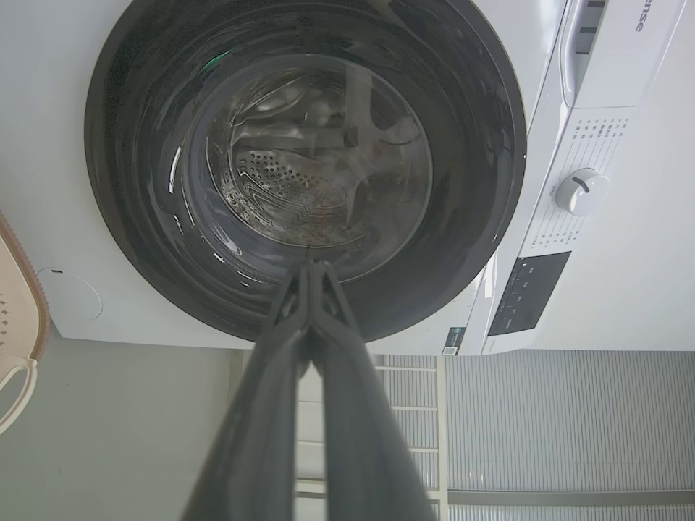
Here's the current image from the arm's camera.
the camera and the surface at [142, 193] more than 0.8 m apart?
no

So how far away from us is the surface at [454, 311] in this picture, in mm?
561 mm

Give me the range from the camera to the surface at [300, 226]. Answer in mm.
528 mm

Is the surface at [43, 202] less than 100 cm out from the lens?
yes

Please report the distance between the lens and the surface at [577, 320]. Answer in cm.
62.9 cm

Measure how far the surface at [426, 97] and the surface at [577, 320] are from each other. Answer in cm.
48.4 cm

